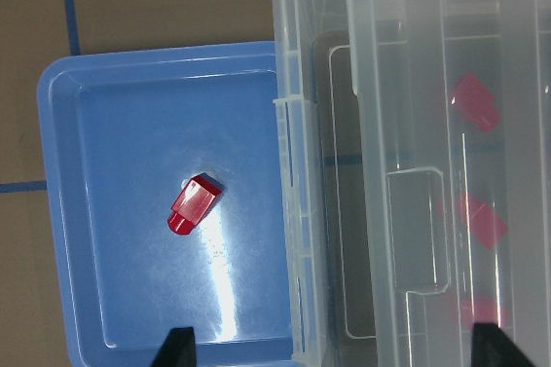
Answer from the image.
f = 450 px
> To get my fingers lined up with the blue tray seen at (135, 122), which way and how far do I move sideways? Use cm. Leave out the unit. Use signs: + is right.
-18.0
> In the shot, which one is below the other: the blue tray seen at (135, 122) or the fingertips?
the fingertips
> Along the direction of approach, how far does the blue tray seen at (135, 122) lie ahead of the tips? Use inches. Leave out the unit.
12.4
